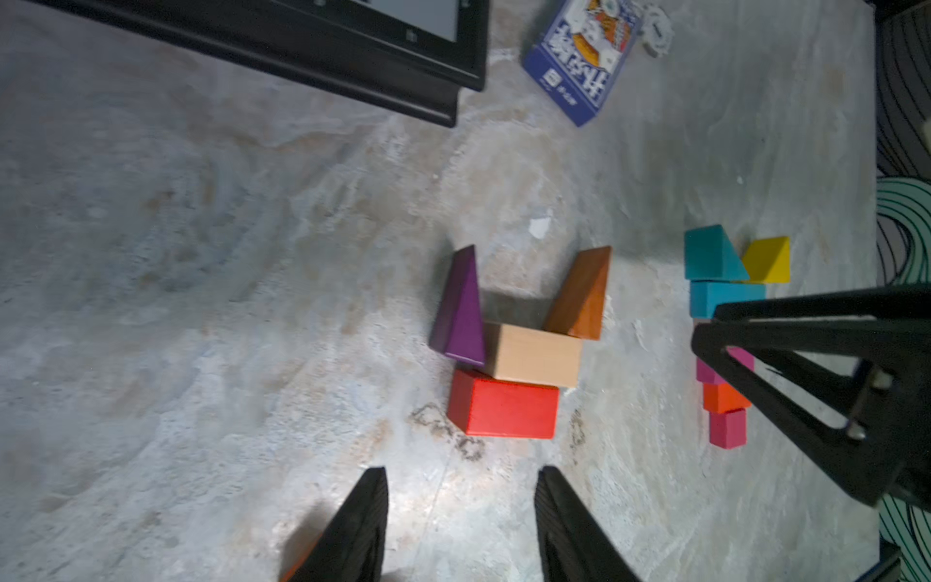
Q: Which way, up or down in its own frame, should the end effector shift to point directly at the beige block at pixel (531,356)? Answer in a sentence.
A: In the gripper's frame, the vertical direction toward the beige block at pixel (531,356) is down.
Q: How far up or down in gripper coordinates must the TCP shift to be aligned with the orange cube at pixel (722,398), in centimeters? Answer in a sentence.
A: For the arm to point straight at the orange cube at pixel (722,398), its up/down shift in the gripper's frame is 11.5 cm down.
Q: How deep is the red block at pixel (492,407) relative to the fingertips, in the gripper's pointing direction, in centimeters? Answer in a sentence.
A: Moving straight along its axis, the tool tip reaches the level of the red block at pixel (492,407) after 7.3 cm.
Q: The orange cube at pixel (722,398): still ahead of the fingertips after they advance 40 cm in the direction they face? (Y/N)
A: N
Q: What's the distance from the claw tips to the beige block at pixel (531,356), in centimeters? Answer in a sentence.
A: Measured at the fingertips, my distance to the beige block at pixel (531,356) is 10.4 cm.
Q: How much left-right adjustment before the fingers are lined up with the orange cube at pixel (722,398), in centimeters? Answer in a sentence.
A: The side offset from the fingertips to the orange cube at pixel (722,398) works out to 23.1 cm to the right.
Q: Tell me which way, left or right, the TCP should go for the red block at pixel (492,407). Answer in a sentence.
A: To reach the red block at pixel (492,407), the hand has to go right.
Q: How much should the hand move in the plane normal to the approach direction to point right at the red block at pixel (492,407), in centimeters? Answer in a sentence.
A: To line the gripper up with the red block at pixel (492,407) in its own frame, it should move 1.8 cm to the right and 4.5 cm down.
